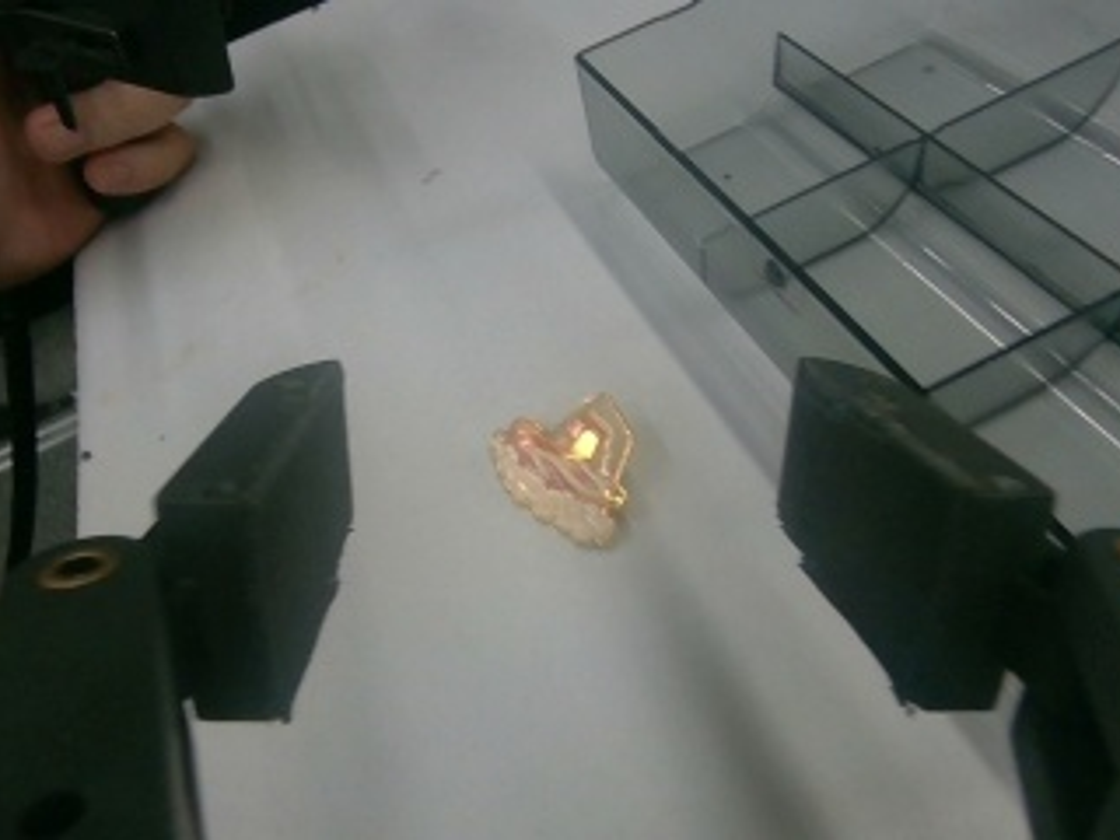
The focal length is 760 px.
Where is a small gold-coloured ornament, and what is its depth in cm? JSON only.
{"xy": [558, 463], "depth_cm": 17.3}
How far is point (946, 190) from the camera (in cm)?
18.2
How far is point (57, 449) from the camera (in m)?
1.143
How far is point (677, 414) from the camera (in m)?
0.182
